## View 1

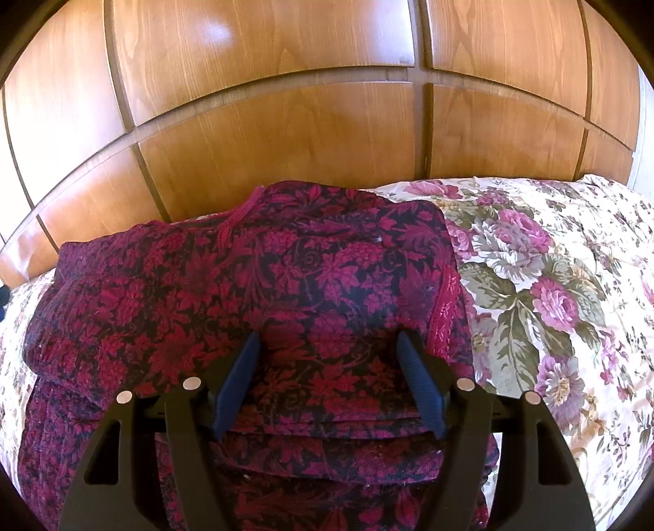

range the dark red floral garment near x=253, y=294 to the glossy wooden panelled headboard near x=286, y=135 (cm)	24.8
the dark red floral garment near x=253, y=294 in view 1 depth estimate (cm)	12.4
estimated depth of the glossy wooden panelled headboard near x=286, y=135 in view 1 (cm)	28.5
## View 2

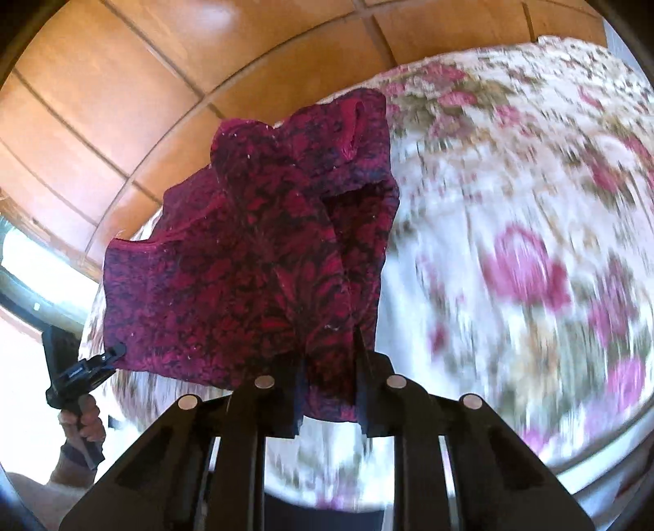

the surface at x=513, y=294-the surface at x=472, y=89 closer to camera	surface at x=513, y=294
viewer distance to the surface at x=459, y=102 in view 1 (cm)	25.7
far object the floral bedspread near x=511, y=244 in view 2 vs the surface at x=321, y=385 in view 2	floral bedspread near x=511, y=244 in view 2
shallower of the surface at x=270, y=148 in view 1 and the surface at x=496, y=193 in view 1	surface at x=496, y=193 in view 1
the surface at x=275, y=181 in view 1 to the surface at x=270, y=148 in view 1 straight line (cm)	4.9
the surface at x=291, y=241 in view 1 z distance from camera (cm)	13.0
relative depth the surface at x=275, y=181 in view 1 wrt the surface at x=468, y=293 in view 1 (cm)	16.1
